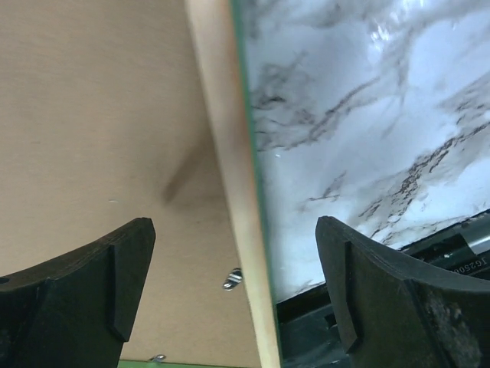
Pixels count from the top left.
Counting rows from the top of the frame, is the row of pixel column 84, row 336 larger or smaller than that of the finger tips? larger
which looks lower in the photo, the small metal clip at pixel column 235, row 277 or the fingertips the small metal clip at pixel column 235, row 277
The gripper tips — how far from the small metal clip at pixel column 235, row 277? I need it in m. ~0.072 m
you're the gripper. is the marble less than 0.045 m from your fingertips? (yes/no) no
